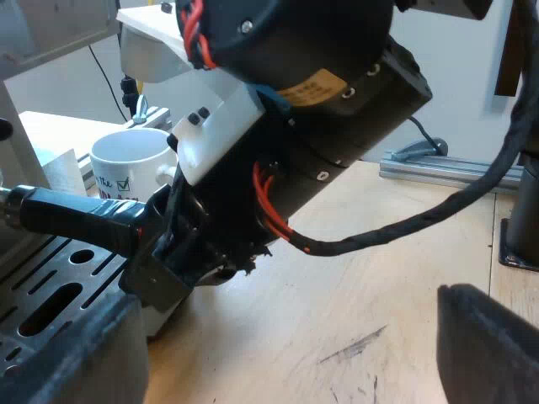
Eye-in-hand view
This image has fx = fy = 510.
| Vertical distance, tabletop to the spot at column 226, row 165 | 21.0 cm |
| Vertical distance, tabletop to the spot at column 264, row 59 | 26.3 cm |
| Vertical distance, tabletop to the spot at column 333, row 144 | 22.0 cm |
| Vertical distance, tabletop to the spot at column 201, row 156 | 21.1 cm |
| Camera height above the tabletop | 30.8 cm |
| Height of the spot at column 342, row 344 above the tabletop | 0.0 cm |
